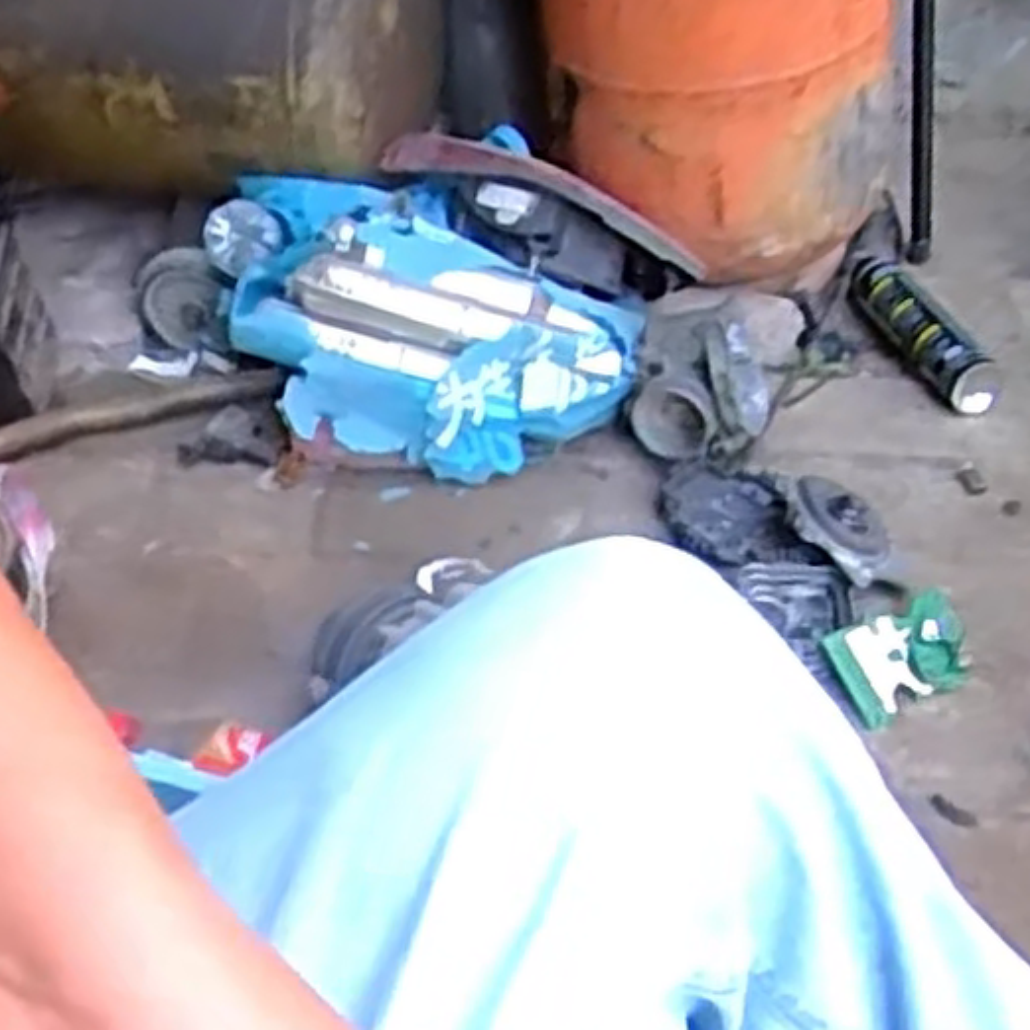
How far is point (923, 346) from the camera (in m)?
1.179
